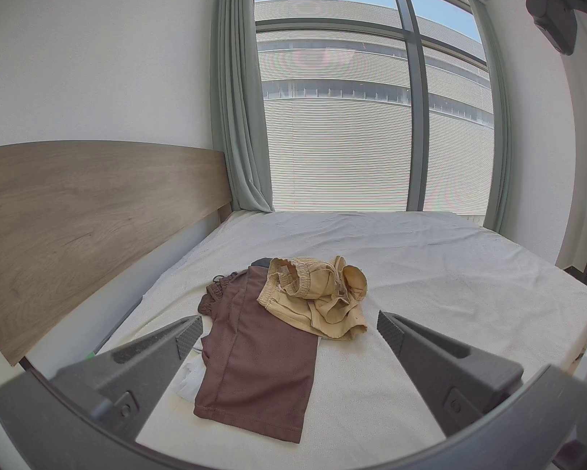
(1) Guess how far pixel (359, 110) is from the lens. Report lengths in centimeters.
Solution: 132 centimeters.
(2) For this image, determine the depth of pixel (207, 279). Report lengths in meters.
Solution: 0.59 meters.
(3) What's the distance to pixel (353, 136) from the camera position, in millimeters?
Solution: 1399 millimeters.
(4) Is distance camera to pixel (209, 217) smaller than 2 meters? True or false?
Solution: True.
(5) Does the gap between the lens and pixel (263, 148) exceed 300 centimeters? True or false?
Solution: False.
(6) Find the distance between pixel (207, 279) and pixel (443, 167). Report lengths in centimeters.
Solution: 199 centimeters.
